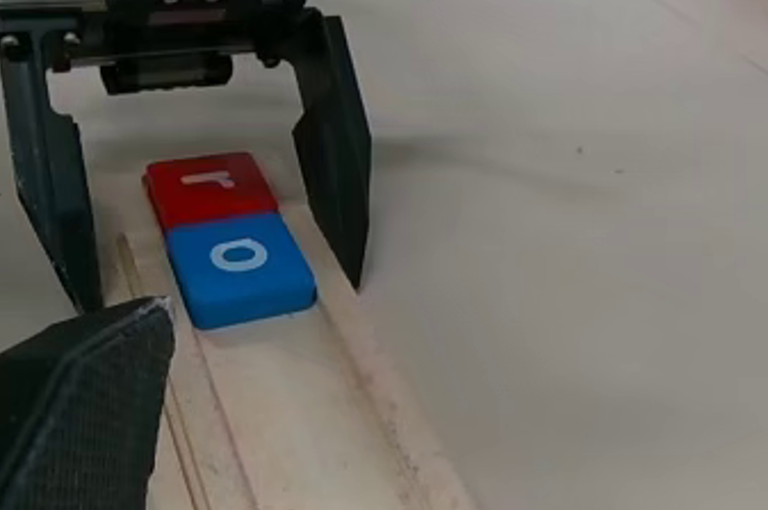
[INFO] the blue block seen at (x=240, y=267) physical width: 32 millimeters
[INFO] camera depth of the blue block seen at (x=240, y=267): 226 millimeters
